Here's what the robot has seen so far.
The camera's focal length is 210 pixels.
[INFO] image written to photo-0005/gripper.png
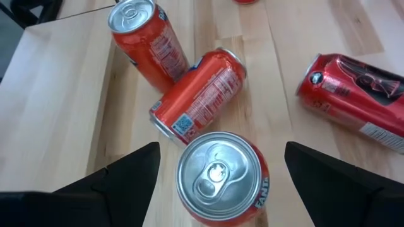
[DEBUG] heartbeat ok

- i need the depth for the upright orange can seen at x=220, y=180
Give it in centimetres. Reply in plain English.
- 13.3cm, roughly.
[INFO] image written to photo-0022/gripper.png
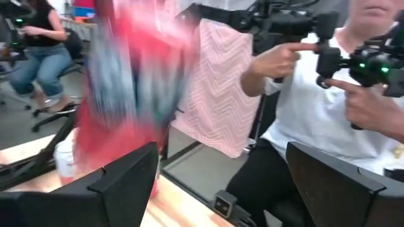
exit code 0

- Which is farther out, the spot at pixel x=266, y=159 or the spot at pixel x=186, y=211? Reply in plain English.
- The spot at pixel x=266, y=159 is deeper.
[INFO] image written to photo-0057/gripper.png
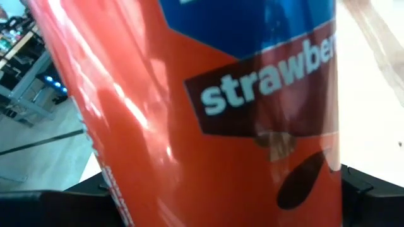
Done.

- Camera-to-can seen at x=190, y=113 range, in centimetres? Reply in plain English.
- It's 4.8cm away.
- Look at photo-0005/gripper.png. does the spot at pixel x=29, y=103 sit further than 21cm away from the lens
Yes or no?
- yes
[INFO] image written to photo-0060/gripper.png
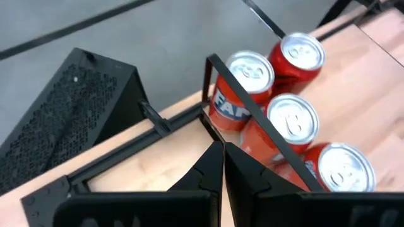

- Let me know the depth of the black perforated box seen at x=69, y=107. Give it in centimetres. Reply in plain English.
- The camera is 62.8cm from the black perforated box seen at x=69, y=107.
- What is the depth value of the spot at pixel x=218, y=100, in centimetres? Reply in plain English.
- Maybe 24.7cm.
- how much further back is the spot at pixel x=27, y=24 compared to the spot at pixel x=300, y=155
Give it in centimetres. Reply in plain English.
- Something like 116.9cm.
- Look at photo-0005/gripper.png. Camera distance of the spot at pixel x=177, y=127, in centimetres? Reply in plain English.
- It's about 21.9cm away.
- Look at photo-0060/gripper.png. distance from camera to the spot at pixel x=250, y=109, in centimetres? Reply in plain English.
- It's about 20.0cm away.
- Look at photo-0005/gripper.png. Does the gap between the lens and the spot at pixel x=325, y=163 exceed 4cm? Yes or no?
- yes
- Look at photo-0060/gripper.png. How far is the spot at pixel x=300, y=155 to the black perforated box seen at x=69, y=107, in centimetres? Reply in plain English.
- 66.5cm or so.
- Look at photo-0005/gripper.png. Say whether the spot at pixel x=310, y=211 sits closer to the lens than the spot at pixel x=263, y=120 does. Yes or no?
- yes
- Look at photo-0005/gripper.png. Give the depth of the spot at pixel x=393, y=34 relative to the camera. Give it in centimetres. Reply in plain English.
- Roughly 26.5cm.
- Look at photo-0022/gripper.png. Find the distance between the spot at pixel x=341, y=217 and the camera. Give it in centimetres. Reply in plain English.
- Roughly 7.0cm from the viewpoint.
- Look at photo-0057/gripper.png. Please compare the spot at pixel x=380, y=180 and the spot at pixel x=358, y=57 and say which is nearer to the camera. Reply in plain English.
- Pretty sure it's the spot at pixel x=380, y=180.
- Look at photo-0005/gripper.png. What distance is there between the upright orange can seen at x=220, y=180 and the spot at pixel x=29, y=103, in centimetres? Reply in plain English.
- Estimated: 33.4cm.
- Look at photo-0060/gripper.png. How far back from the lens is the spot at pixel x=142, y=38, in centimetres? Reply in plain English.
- That's 142.6cm.
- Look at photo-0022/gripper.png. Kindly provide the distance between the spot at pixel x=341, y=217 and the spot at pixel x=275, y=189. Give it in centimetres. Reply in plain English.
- Roughly 71.8cm.
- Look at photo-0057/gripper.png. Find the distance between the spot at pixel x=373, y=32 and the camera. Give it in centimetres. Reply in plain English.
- Around 34.3cm.
